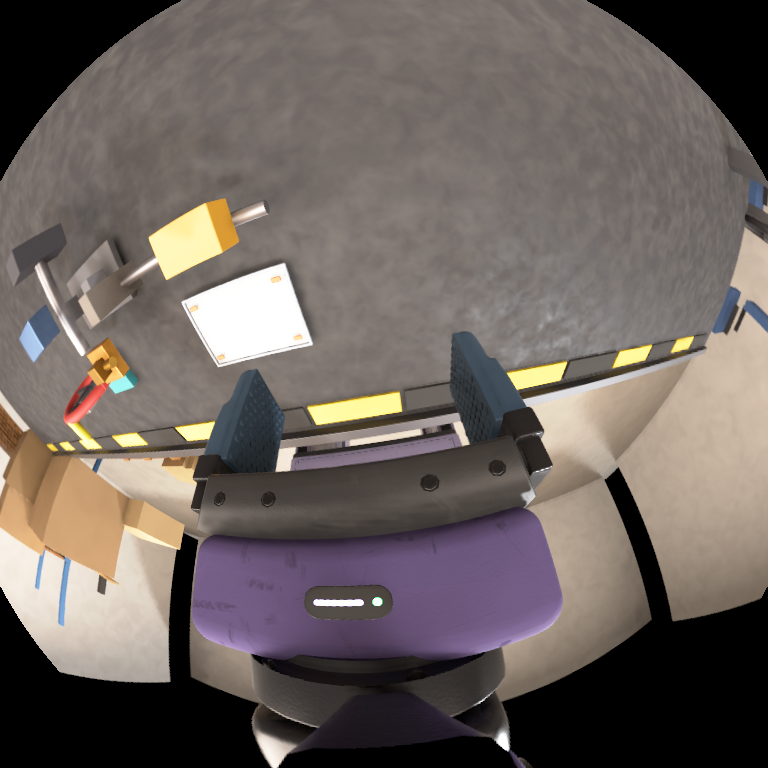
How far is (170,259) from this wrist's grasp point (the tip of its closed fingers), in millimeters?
273

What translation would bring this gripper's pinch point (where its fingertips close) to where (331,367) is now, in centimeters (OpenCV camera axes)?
(-9.7, -3.2, 40.8)

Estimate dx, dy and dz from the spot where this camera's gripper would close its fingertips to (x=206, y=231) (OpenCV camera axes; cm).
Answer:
(-16.8, -15.3, 6.1)

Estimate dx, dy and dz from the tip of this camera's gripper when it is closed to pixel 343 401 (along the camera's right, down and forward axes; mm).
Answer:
(-81, 43, 471)

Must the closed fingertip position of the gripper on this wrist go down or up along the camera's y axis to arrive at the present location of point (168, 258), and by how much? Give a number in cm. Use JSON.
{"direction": "up", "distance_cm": 13.8}

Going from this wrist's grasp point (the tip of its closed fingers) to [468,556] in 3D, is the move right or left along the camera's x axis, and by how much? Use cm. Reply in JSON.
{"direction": "right", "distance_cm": 3.1}

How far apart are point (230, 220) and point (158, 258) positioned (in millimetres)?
96

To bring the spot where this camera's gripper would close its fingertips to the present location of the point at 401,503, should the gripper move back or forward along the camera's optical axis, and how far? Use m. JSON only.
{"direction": "back", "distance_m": 0.073}

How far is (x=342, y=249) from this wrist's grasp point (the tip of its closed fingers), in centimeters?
32.7

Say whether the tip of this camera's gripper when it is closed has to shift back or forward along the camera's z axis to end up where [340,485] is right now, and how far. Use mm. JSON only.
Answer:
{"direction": "back", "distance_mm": 68}

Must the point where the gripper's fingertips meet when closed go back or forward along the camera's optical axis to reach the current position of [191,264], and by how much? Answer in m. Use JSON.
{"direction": "forward", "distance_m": 0.081}

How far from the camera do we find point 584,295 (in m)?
0.454

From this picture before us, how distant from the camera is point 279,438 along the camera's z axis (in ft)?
0.430

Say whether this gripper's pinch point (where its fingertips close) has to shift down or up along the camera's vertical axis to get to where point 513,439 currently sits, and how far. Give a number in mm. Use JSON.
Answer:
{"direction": "down", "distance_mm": 18}

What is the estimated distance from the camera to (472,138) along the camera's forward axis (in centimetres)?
25.3

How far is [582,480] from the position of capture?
4.441 meters

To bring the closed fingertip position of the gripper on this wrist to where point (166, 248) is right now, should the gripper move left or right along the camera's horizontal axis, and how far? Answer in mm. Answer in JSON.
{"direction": "left", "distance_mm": 227}

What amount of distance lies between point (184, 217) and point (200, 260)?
54 mm

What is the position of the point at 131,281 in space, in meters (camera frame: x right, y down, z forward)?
(-0.380, -0.154, 0.240)

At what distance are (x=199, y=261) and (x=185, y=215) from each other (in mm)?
56
